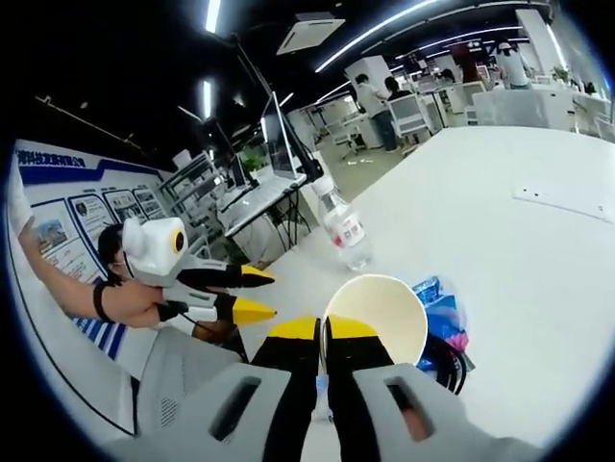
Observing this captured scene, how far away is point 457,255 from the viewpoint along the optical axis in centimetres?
26.7

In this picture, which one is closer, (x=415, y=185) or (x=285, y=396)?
(x=285, y=396)

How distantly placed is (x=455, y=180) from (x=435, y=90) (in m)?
3.25

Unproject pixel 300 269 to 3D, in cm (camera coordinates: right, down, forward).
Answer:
(-3.9, 10.1, 45.8)

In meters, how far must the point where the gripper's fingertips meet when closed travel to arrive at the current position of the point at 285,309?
0.27

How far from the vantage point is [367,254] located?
35.1 cm

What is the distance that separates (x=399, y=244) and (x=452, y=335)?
0.729ft

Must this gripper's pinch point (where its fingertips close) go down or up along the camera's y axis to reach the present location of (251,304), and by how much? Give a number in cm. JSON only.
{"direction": "down", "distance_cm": 3.2}

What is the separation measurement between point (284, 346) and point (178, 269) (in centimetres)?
19.7

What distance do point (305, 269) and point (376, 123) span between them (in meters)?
3.59

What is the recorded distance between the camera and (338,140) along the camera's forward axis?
14.172ft

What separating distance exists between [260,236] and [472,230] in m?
1.62

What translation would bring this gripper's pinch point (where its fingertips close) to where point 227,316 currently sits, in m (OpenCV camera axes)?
(-0.108, 0.042, 0.059)

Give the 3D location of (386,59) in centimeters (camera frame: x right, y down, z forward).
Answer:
(162.0, -385.9, 333.4)

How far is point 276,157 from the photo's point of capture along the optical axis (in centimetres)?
66.3

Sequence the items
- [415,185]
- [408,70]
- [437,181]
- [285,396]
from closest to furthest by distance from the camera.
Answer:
[285,396] → [437,181] → [415,185] → [408,70]

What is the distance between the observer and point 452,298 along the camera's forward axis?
169mm

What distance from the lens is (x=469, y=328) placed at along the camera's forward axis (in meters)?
0.17

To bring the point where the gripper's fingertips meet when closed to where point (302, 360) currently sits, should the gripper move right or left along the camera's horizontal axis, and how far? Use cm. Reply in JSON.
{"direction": "left", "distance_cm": 1.7}

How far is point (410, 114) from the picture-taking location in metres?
2.25

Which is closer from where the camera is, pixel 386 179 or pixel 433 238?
pixel 433 238

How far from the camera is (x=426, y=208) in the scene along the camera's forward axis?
41.0cm

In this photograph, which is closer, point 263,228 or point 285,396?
point 285,396

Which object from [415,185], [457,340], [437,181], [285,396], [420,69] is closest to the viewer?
[285,396]

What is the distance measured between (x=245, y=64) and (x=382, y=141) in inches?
133.27

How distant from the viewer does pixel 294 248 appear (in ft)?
1.81

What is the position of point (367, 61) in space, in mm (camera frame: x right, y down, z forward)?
(1162, -3780, 3441)
